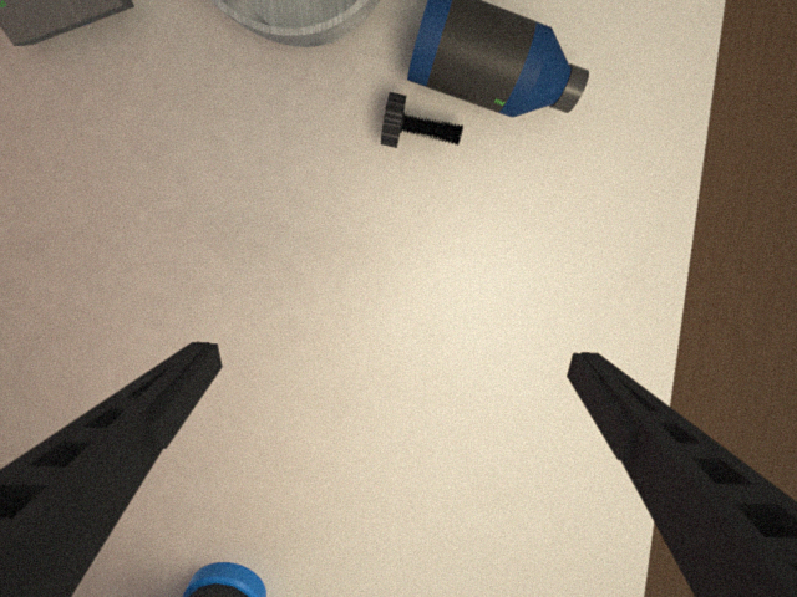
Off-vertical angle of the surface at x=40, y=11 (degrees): 70 degrees
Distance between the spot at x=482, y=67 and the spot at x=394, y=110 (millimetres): 66mm
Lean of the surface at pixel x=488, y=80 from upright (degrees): 49 degrees
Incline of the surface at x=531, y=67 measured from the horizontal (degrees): 11 degrees
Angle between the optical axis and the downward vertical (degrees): 15 degrees
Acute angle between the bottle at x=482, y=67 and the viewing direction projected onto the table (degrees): 72 degrees
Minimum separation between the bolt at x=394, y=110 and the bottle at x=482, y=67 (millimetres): 10mm
